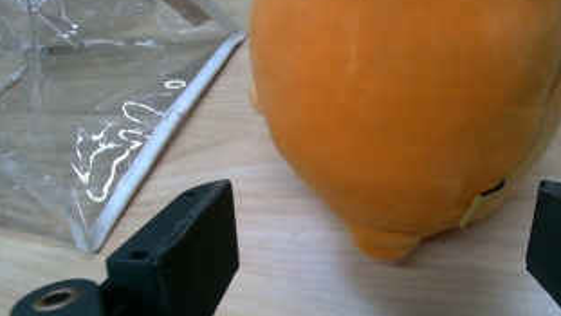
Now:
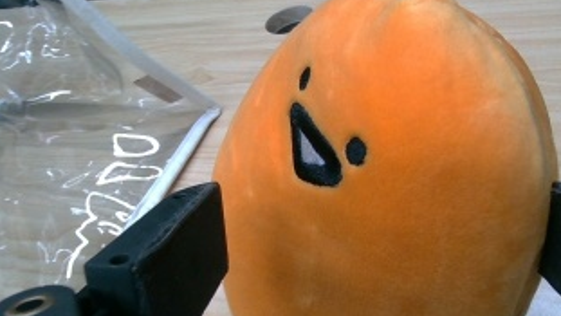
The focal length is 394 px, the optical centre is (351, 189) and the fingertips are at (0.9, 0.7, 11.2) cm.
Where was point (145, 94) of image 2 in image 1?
[173, 15]
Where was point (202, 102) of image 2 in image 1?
[229, 26]
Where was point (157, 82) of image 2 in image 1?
out of view
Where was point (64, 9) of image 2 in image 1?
out of view
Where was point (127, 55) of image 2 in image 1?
out of view
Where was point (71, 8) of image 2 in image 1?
out of view
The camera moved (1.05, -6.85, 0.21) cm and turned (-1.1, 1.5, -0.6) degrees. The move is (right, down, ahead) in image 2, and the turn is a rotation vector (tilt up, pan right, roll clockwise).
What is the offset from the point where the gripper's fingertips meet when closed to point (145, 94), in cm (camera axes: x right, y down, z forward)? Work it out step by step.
Match in image 1: (173, 15)
Lens distortion: small
Without the rotation = (173, 15) rotated by (1.1, -1.5, 0.6) degrees = (161, 2)
Disparity in y = 2 − 94 = -92 px
Pixels from centre = 2 − 189 = -187 px
Depth = (focal length × move down − pixels from centre × move ahead) ÷ disparity = (394 × (-6.85) − (-187) × 0.21) ÷ (-92) = (-2698.9 − (-39.27)) ÷ (-92) = -2659.63 ÷ (-92) = 28.9 cm
Right of the camera = (x − centre x) × depth ÷ focal length = (145 − 351) × 28.9 ÷ 394 = -15.1 cm
Down from the camera = (y − centre y) × depth ÷ focal length = (94 − 189) × 28.9 ÷ 394 = -7.0 cm
Offset = (right, down, depth) − fingertips = (-15.1, -7.0, 28.9) − (0.9, 0.7, 11.2) = (-16.0, -7.7, 17.7) cm
If I closed now, would that point be between the fingertips? no
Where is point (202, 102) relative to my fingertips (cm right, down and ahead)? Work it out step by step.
Match in image 1: (229, 26)
Lens distortion: small
Without the rotation = (229, 26) rotated by (1.1, -1.5, 0.6) degrees = (218, 14)
Disparity in y = 14 − 102 = -88 px
Pixels from centre = 14 − 189 = -175 px
Depth = (focal length × move down − pixels from centre × move ahead) ÷ disparity = (394 × (-6.85) − (-175) × 0.21) ÷ (-88) = (-2698.9 − (-36.75)) ÷ (-88) = -2662.15 ÷ (-88) = 30.3 cm
Right of the camera = (x − centre x) × depth ÷ focal length = (202 − 351) × 30.3 ÷ 394 = -11.5 cm
Down from the camera = (y − centre y) × depth ÷ focal length = (102 − 189) × 30.3 ÷ 394 = -6.7 cm
Offset = (right, down, depth) − fingertips = (-11.5, -6.7, 30.3) − (0.9, 0.7, 11.2) = (-12.4, -7.4, 19.1) cm
If I closed now, would that point be between the fingertips? no
